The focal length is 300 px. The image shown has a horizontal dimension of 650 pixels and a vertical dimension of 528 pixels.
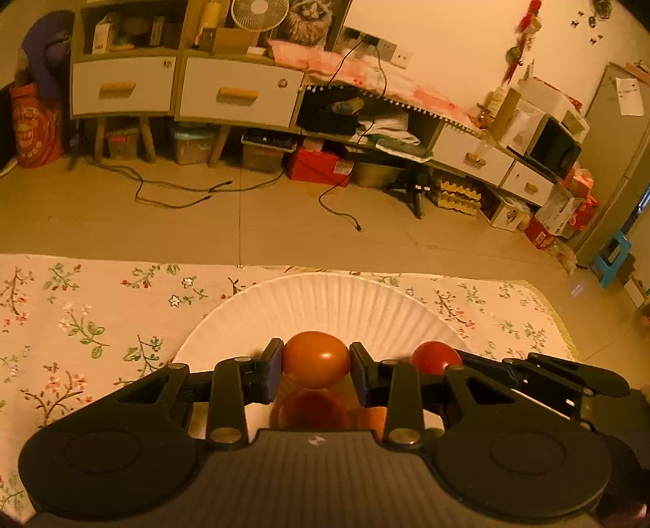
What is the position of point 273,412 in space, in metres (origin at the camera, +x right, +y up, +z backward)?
(-0.025, -0.079, -0.166)

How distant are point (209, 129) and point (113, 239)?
49.4cm

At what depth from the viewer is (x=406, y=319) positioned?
0.705 ft

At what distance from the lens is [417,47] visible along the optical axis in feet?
3.109

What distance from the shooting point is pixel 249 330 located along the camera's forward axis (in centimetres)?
17.7

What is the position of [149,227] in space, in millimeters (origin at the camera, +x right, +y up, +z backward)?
(-445, 135, -718)

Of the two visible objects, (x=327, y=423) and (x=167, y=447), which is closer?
(x=167, y=447)

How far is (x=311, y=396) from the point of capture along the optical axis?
6.08 inches

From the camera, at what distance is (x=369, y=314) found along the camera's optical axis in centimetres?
21.2

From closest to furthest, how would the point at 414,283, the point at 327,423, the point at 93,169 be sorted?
the point at 327,423
the point at 414,283
the point at 93,169

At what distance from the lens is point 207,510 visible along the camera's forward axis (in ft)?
0.124

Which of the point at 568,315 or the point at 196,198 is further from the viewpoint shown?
the point at 568,315

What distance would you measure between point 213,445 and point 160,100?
100.0 cm

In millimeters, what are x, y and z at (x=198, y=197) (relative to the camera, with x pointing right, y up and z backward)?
(-360, 247, -854)

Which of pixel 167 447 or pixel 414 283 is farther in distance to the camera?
pixel 414 283

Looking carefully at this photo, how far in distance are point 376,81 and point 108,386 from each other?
106.2cm

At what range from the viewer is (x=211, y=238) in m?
0.757

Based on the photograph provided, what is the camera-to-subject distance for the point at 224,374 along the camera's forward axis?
0.091 meters

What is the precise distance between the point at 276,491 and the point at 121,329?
0.184 metres

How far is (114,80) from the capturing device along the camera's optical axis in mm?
618

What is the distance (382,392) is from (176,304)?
16.5cm

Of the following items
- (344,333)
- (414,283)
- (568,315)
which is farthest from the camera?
(568,315)

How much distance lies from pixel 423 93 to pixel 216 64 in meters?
0.734
